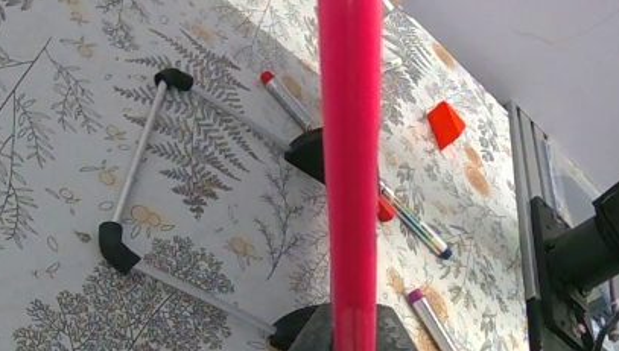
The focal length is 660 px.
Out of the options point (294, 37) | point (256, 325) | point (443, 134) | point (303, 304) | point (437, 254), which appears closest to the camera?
point (256, 325)

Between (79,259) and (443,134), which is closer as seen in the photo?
(79,259)

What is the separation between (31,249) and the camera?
287mm

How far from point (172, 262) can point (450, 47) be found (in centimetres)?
62.7

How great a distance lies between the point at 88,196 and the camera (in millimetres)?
324

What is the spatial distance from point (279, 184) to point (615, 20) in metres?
0.59

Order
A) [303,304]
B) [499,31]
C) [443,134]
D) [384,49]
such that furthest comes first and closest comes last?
1. [499,31]
2. [384,49]
3. [443,134]
4. [303,304]

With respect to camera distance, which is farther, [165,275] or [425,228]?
[425,228]

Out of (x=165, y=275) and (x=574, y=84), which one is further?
(x=574, y=84)

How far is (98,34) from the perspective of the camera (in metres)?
0.40

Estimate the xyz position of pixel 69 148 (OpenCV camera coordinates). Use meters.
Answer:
(-0.117, -0.012, 0.335)

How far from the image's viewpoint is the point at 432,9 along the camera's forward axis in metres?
0.84

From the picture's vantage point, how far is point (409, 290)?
0.46 m

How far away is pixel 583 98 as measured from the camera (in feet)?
2.87

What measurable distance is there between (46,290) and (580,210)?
718 millimetres

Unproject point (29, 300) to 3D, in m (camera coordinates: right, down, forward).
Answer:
(-0.113, 0.051, 0.272)

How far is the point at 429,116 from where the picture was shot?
659 millimetres

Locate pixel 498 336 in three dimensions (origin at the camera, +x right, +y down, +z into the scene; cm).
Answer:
(15.0, 12.8, 50.1)

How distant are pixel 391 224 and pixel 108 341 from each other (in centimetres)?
26.2

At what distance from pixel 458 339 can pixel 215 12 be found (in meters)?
0.30

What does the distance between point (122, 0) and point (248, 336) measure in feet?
0.77

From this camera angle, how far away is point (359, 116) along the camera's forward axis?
0.06m

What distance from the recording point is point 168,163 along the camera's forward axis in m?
0.38
